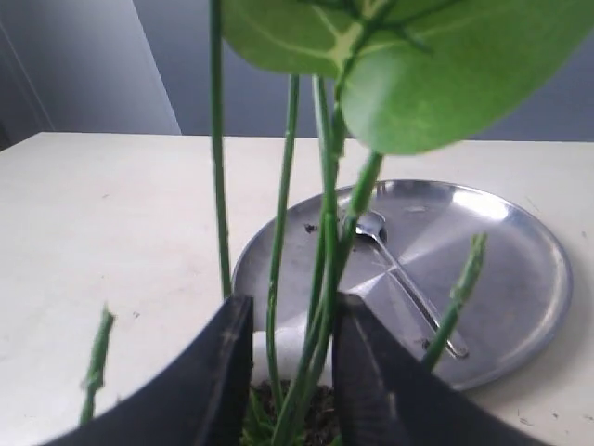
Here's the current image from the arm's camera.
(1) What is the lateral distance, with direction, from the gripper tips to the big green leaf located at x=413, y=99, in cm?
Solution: Right: 2.4 centimeters.
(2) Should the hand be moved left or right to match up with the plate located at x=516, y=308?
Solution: Right.
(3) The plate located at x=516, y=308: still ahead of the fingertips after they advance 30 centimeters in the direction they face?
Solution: Nope.
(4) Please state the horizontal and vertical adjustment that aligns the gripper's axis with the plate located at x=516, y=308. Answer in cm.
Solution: Right: 15.6 centimeters, down: 10.9 centimeters.
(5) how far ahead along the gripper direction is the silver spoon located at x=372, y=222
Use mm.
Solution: 304 millimeters.
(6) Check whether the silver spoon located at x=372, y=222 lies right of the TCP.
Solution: Yep.
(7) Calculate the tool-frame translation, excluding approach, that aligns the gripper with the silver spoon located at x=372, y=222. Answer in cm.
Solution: Right: 7.8 centimeters, down: 9.9 centimeters.
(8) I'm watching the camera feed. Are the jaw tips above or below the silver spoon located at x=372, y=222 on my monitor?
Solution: Below.
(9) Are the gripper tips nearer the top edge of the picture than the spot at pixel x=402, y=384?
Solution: Yep.
